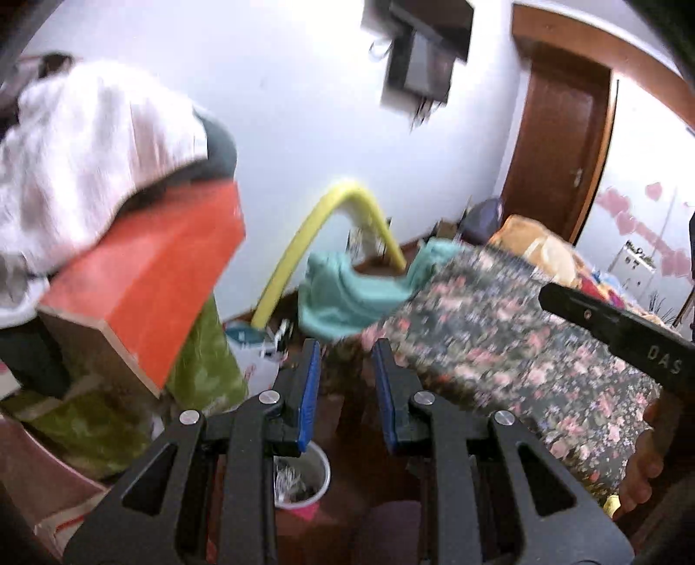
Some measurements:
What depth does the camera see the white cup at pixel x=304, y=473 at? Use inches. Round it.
23
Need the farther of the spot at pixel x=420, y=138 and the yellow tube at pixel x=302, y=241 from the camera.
spot at pixel x=420, y=138
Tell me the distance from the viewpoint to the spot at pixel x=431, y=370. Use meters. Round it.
0.39
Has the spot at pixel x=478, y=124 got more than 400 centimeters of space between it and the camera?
no
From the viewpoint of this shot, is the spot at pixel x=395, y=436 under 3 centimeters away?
no
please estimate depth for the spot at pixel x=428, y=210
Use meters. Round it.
1.68
